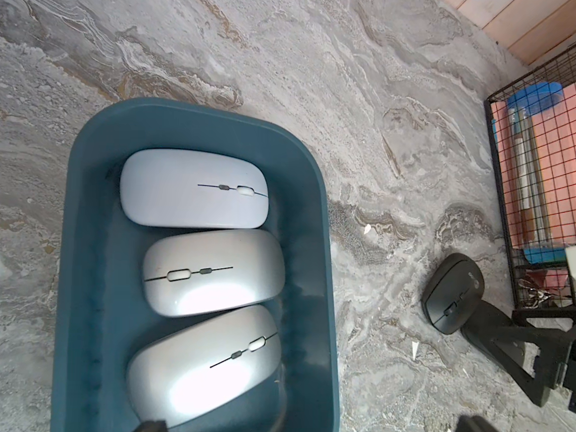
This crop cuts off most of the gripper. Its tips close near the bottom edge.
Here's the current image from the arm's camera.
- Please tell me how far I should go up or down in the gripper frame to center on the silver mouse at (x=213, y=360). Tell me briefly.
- Move the gripper 9.1 cm down.
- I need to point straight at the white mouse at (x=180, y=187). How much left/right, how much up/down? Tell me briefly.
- 9.8 cm to the left and 0.9 cm up, roughly.
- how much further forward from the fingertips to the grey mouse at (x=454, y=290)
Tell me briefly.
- Roughly 24.1 cm.
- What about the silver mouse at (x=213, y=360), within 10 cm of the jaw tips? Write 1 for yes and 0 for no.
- 0
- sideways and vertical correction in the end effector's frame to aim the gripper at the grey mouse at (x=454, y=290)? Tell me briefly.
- It's 15.7 cm to the right and 12.4 cm down.
